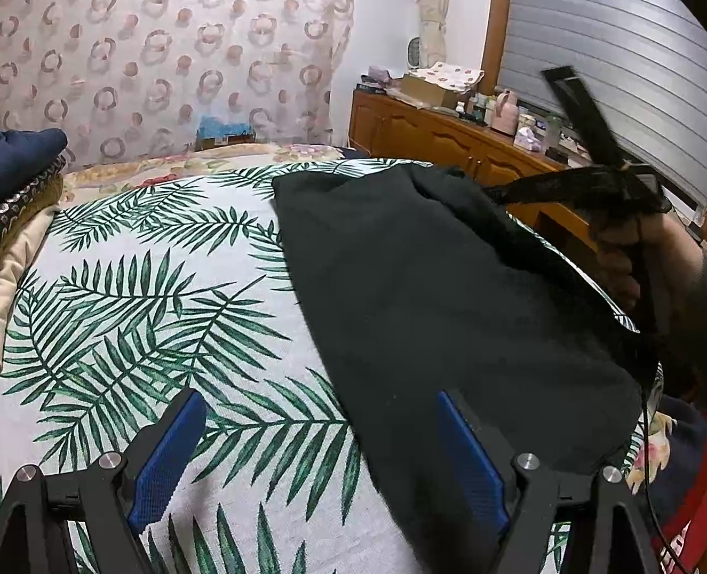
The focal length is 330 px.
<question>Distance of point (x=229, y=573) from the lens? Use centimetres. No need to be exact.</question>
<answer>9 centimeters.</answer>
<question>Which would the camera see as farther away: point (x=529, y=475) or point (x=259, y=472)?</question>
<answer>Point (x=259, y=472).</answer>
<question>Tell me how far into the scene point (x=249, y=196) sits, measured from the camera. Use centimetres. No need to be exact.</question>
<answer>33 centimeters.</answer>
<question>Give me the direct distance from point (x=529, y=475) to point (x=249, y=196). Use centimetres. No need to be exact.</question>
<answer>34 centimeters.</answer>
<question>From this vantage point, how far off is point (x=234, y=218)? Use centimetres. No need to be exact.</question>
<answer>29 centimeters.</answer>
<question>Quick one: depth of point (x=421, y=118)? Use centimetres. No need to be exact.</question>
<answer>158 centimeters.</answer>
